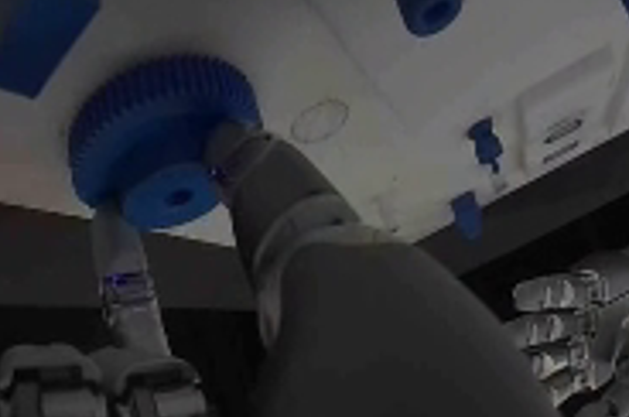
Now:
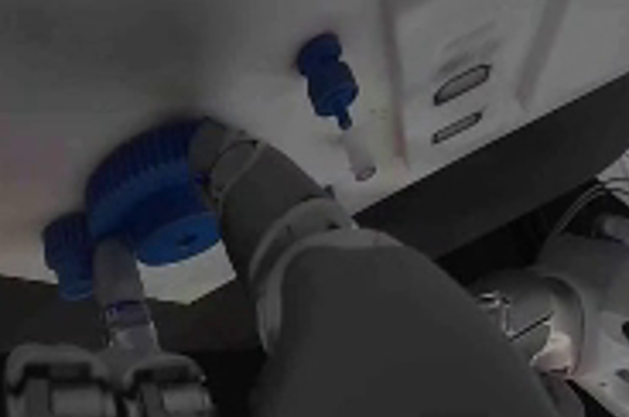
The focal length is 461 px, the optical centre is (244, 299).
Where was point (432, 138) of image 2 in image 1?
[543, 159]
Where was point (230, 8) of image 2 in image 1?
[443, 117]
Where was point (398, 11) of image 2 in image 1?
[526, 107]
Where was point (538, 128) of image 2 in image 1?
[625, 136]
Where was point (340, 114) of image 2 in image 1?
[493, 165]
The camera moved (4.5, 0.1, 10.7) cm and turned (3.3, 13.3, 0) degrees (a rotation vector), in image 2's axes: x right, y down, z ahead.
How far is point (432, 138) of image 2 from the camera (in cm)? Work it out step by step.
Same point in image 1: (543, 159)
Lens distortion: too large to triangulate
Depth ≈ 19.3 cm
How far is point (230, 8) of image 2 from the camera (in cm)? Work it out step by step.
Same point in image 1: (443, 117)
Lens distortion: too large to triangulate
Depth ≈ 10.0 cm
